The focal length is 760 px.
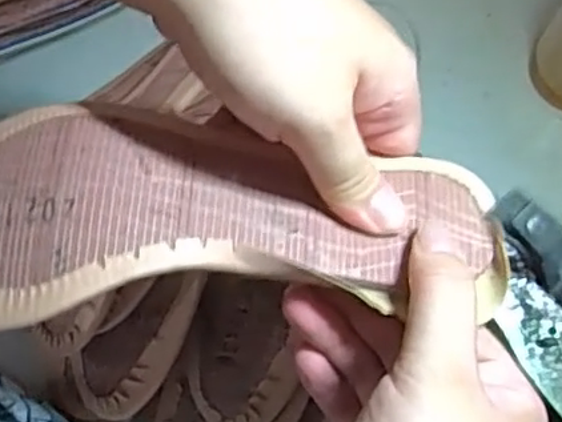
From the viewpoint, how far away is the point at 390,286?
26.4 centimetres

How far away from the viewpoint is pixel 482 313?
10.37 inches

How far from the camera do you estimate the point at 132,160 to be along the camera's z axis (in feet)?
0.859

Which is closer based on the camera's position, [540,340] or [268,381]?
[540,340]

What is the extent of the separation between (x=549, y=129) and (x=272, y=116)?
1.015 feet

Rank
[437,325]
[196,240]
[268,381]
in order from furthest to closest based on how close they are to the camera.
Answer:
[268,381] → [196,240] → [437,325]

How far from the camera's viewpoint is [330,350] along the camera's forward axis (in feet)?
0.900

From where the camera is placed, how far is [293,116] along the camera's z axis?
233 millimetres

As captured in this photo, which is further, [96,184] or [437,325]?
[96,184]

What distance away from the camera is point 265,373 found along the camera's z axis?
15.32 inches

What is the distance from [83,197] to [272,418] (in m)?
0.186

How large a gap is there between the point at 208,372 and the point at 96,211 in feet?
0.568

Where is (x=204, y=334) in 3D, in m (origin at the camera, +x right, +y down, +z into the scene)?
(-0.041, 0.067, 0.409)

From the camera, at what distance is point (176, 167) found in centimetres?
26.5

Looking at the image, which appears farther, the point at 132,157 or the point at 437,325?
the point at 132,157

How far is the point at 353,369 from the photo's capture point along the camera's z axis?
279mm

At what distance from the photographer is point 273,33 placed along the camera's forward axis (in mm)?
224

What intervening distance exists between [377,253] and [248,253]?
0.046m

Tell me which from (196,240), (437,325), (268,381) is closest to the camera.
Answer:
(437,325)

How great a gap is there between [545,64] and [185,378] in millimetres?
296

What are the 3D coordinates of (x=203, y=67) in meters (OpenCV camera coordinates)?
(-0.023, -0.043, 0.232)

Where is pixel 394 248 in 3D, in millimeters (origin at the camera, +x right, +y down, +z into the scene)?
(40, 13, 268)
